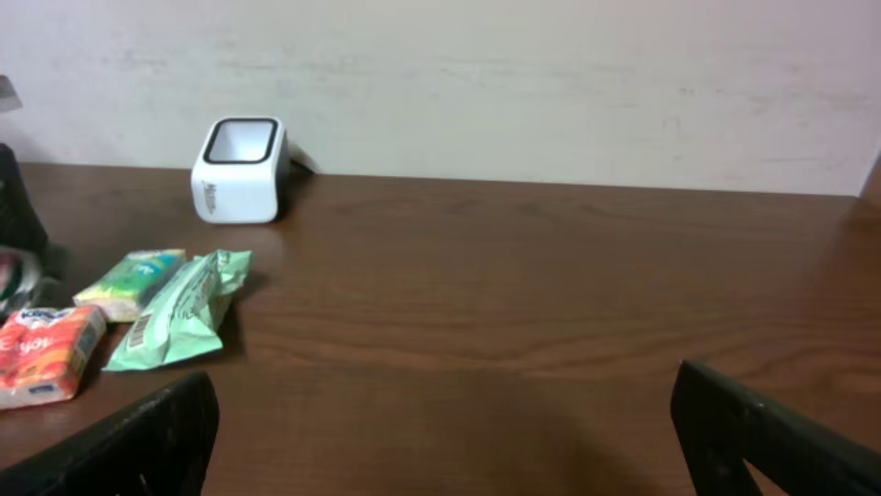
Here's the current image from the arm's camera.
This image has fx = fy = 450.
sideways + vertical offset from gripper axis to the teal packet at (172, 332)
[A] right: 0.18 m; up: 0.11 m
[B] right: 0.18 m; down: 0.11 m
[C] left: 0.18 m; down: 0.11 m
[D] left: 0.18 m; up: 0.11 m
[C]
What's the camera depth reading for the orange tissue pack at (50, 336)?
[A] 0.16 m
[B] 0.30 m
[B]
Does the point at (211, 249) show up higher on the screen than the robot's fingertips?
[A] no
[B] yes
[B]
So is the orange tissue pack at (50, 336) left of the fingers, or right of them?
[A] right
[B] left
[B]
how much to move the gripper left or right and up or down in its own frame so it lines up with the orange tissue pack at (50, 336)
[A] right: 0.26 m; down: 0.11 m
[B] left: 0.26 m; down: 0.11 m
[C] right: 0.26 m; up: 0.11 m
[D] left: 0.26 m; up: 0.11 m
[B]
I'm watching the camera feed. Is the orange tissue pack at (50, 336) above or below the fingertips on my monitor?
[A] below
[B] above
[B]
